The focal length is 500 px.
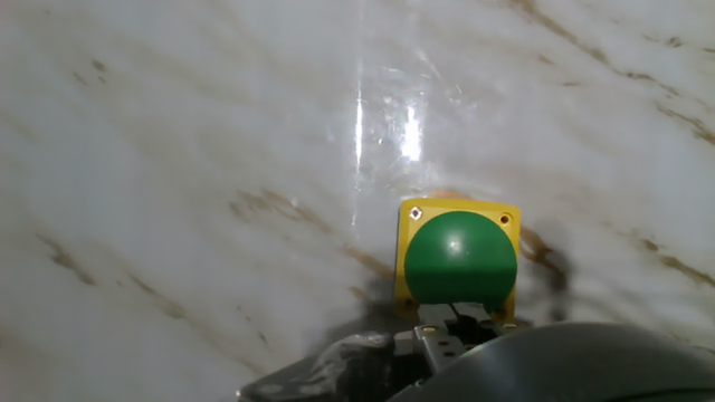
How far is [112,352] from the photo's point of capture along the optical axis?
0.37 m

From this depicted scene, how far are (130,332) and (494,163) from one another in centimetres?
29.1

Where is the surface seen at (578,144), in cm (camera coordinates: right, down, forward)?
(15.1, -4.2, 35.9)

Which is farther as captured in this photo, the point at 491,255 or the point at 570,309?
the point at 570,309

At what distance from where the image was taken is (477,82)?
361 mm

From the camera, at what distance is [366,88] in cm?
36.4

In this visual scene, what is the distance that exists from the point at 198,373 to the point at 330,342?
9.9 cm

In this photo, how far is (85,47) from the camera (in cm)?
37.1

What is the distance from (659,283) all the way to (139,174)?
14.98 inches

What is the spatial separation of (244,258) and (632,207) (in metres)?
0.28

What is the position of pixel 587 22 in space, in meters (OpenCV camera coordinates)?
(0.156, -0.128, 0.357)

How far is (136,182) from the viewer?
37.0cm

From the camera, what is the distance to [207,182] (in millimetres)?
369

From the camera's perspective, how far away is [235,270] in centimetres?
36.9

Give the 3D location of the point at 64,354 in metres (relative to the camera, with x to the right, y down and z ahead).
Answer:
(-0.221, 0.110, 0.373)

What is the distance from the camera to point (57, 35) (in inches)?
14.65

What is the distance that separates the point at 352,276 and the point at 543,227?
141 millimetres

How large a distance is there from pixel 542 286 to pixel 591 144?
10.6 cm

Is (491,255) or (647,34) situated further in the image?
(647,34)

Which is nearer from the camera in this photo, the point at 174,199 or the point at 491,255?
the point at 491,255

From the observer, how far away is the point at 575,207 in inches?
14.16
